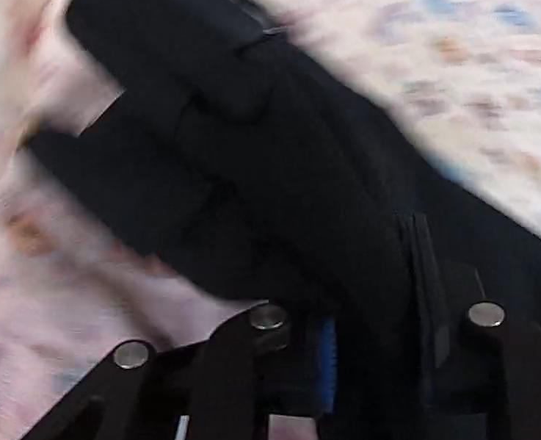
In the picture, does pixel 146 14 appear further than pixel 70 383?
No

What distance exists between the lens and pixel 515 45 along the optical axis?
410 millimetres

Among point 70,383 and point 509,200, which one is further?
point 509,200

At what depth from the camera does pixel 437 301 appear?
0.081 meters

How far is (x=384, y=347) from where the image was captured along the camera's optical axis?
3.75 inches

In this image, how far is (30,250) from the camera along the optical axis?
0.172 m

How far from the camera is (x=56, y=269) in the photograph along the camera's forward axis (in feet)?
0.571

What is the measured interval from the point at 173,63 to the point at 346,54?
0.243m

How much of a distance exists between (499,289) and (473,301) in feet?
0.578

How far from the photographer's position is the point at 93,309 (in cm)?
17.5

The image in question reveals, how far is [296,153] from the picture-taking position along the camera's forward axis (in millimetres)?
104

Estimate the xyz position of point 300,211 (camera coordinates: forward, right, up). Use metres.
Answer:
(0.106, 0.007, 0.002)

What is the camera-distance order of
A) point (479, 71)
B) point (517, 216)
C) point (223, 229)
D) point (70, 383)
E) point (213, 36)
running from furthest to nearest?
point (479, 71)
point (517, 216)
point (70, 383)
point (223, 229)
point (213, 36)

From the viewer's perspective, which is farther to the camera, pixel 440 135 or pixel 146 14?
pixel 440 135

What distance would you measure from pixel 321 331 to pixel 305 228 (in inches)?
1.16

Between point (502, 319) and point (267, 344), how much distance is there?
0.043m

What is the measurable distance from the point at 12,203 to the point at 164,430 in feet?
0.462

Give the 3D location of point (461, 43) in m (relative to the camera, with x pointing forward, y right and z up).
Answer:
(0.372, 0.178, 0.164)

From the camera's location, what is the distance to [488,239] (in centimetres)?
24.4

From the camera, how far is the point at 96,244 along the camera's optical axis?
181 millimetres

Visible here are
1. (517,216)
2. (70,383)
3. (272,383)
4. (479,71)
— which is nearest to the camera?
(272,383)

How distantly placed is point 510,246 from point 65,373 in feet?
0.817

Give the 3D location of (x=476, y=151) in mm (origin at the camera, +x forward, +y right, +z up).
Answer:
(309, 153, 48)
